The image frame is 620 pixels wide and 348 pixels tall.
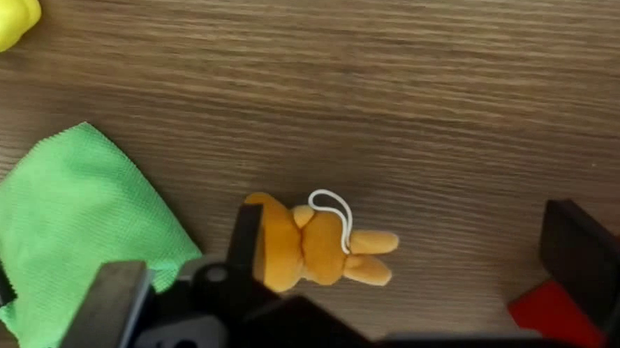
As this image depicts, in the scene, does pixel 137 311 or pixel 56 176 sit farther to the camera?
pixel 56 176

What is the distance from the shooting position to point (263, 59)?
0.920 feet

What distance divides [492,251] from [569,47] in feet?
0.40

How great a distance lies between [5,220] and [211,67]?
0.464 ft

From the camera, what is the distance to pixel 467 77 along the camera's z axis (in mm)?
275

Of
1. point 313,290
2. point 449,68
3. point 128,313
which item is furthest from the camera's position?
point 313,290

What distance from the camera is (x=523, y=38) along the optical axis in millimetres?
268

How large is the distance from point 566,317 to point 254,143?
0.632 feet

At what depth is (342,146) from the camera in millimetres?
289

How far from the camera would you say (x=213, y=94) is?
0.29 meters

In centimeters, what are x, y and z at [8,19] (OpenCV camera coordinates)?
(-14.8, -7.6, 25.4)

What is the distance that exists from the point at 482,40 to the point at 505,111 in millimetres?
41

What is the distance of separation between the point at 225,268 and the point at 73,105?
0.22m

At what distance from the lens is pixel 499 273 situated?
30.1 cm

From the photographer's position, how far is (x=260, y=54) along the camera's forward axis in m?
0.28

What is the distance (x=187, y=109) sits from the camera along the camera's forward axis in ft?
0.95

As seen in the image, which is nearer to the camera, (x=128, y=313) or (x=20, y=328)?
(x=128, y=313)

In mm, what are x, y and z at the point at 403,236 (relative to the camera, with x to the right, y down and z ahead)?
(55, 37, 299)

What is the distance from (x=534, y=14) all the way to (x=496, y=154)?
77mm

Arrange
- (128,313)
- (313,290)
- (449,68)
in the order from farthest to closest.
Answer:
(313,290) > (449,68) > (128,313)

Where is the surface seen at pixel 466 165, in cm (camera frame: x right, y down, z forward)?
(8.8, -0.5, 28.7)

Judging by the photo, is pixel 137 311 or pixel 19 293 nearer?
pixel 137 311

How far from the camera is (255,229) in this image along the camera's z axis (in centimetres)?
13.7
